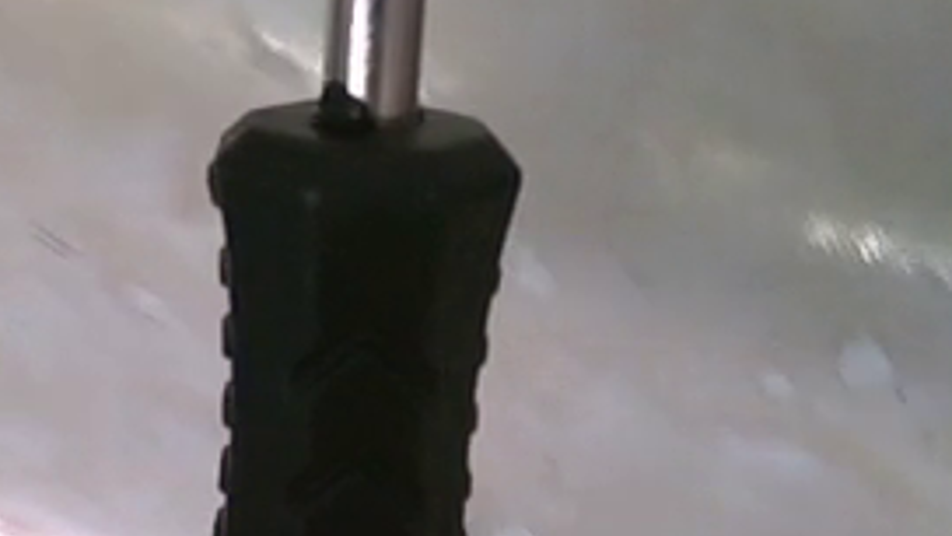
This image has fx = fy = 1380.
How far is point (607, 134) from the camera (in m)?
0.190
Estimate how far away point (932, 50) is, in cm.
18.2
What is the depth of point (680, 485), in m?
0.193
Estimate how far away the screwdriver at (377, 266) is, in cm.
7.2
